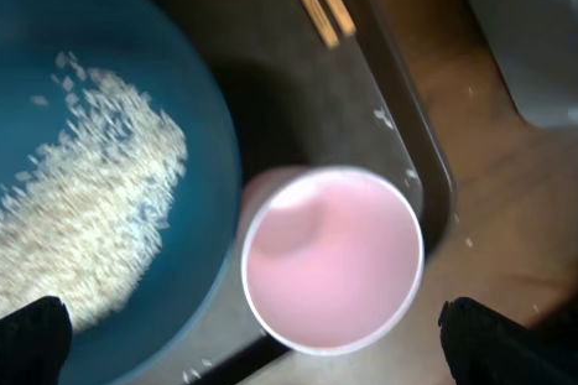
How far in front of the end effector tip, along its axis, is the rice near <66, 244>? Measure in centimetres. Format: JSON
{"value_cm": 10}
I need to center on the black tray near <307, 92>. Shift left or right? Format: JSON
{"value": "right"}
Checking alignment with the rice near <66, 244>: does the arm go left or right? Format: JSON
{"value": "left"}
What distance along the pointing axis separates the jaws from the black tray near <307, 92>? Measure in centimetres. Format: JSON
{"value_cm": 16}
